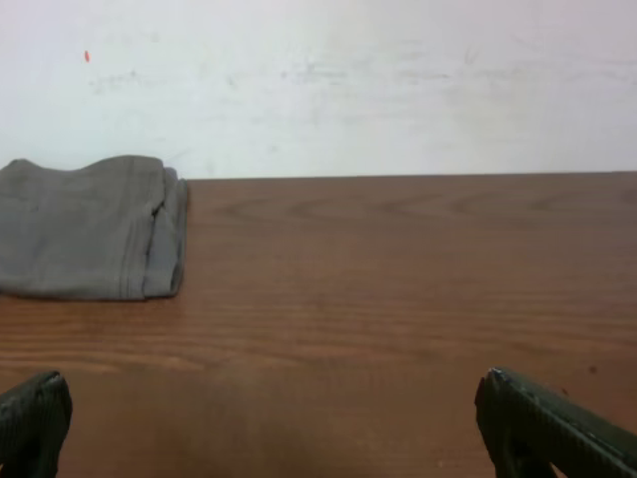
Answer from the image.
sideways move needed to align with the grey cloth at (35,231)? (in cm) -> left by 23.6
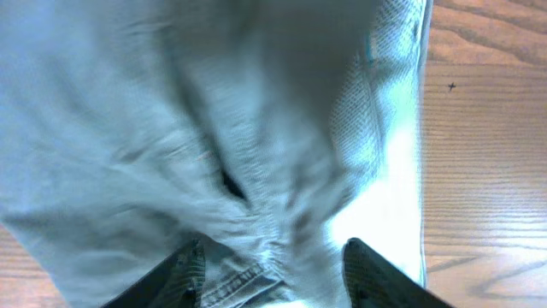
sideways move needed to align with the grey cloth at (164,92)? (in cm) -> left by 7.3
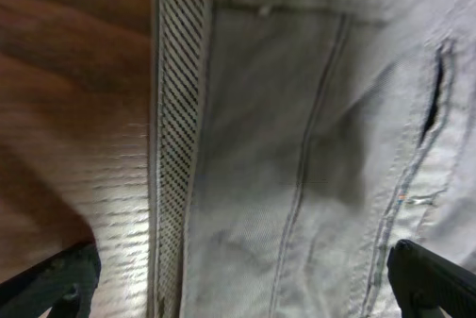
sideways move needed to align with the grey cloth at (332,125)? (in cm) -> right by 3.3
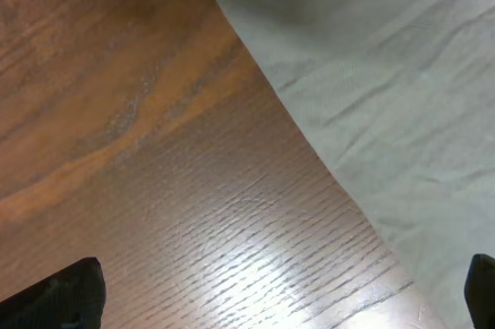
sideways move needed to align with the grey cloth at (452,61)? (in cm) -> right by 8.8
